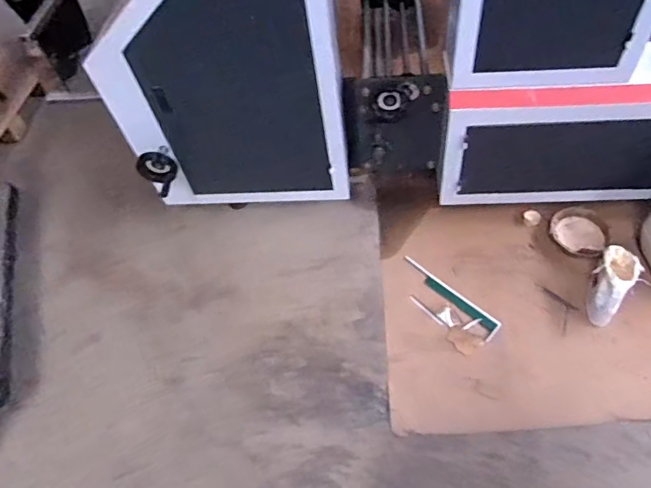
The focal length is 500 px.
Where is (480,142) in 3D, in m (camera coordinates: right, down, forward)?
(0.578, -0.380, 1.795)

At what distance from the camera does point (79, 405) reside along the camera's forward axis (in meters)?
1.572

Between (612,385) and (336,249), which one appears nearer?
(612,385)

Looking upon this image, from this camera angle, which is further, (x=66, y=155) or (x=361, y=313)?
(x=66, y=155)

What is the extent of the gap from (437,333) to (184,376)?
811 millimetres

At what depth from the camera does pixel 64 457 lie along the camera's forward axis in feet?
4.834

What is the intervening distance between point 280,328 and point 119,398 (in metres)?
0.509

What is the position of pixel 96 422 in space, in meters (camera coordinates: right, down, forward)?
(-0.650, 0.506, 1.527)

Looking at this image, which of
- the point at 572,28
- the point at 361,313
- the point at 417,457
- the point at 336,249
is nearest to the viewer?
the point at 572,28

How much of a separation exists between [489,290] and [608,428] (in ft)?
1.730

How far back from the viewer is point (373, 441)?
151.4 centimetres

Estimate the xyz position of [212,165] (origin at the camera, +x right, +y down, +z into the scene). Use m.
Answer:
(-0.389, -0.278, 1.758)

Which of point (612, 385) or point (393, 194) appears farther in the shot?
point (393, 194)

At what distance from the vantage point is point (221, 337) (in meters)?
1.694

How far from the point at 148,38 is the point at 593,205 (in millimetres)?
1580

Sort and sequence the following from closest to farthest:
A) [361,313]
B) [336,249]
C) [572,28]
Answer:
[572,28], [361,313], [336,249]

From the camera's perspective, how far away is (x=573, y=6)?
1.206m

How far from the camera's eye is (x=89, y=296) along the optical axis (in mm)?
1870

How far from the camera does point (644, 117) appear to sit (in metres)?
1.523

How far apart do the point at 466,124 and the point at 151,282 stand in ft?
4.100

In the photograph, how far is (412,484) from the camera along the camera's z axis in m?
1.457

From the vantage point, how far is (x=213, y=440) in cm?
150.3

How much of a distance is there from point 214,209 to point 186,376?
2.282 ft
